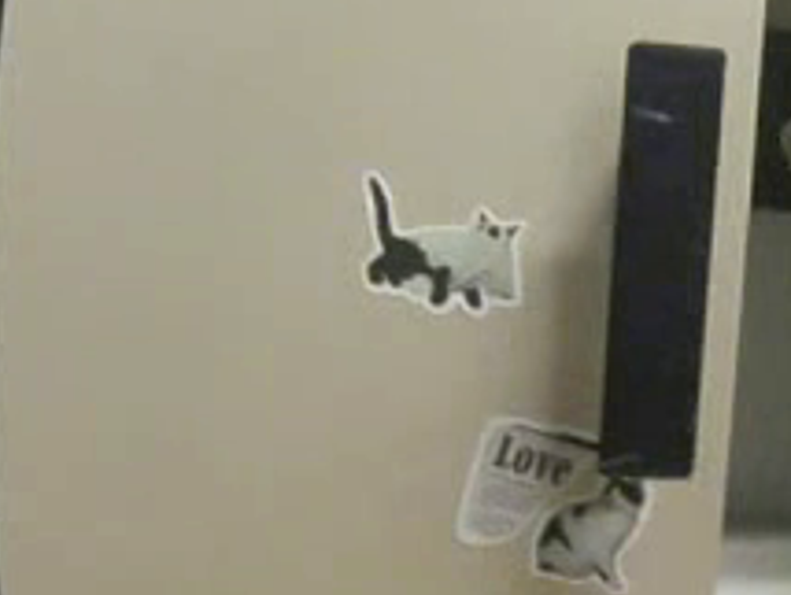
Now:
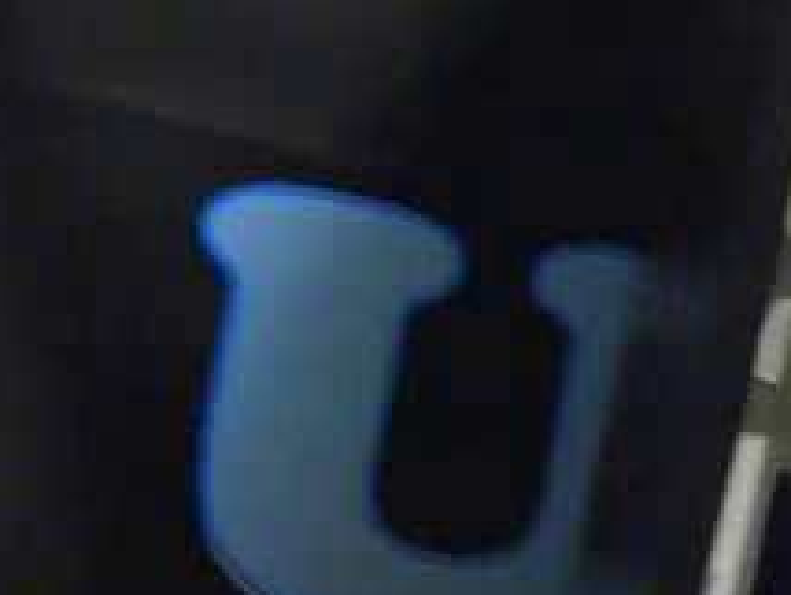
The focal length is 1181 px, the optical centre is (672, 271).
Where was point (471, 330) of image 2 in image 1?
hidden
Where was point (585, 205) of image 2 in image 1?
hidden
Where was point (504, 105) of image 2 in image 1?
out of view
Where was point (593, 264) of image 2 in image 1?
hidden
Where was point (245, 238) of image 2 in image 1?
out of view
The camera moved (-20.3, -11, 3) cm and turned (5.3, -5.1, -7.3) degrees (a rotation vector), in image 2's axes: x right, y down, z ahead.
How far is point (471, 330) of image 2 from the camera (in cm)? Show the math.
Match in image 1: hidden, so can't triangulate
Depth by eye ≈ 72.2 cm
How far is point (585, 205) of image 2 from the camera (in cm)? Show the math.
Match in image 1: hidden, so can't triangulate
Depth by eye ≈ 73.6 cm
